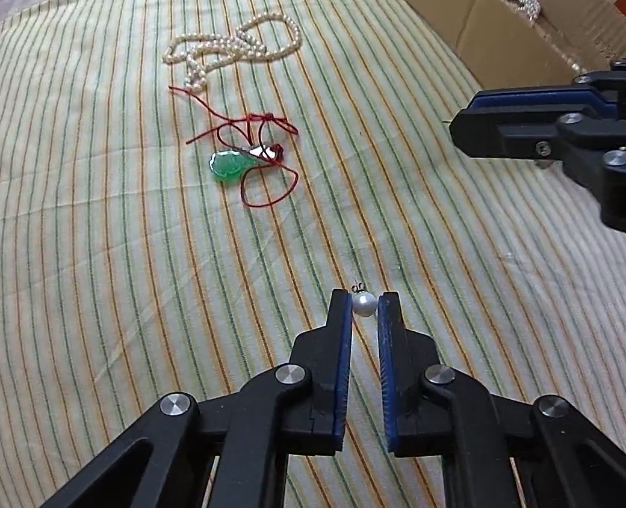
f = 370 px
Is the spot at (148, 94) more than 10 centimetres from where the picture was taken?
yes

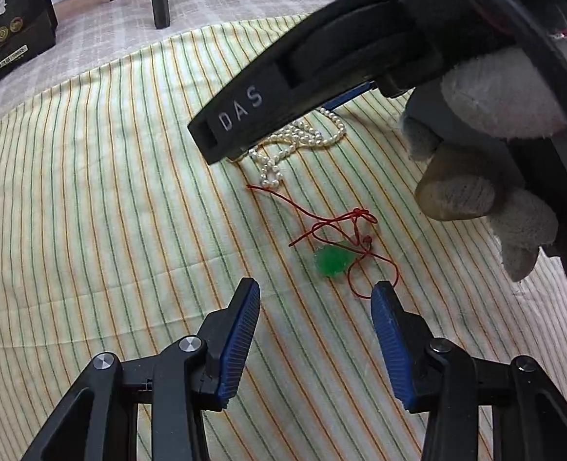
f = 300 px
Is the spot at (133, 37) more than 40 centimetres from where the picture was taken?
no

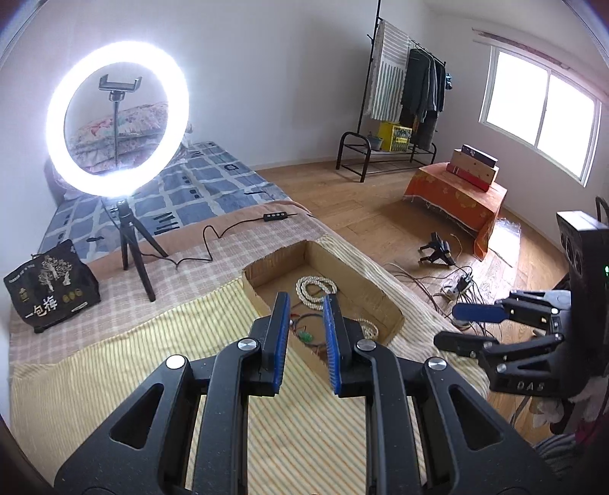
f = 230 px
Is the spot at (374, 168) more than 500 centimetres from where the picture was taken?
no

